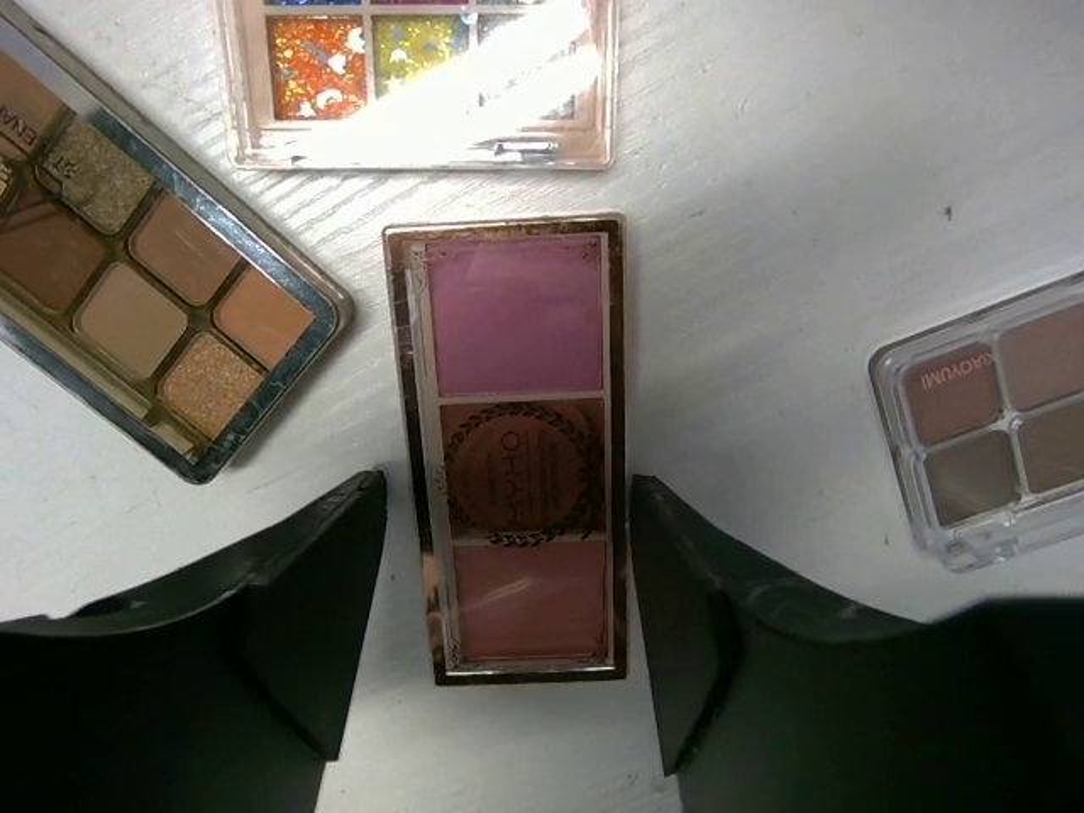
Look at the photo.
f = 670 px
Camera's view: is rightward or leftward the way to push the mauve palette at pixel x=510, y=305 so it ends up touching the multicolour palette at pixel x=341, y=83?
Leftward
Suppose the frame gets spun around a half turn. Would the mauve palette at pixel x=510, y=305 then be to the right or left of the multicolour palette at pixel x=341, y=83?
Left
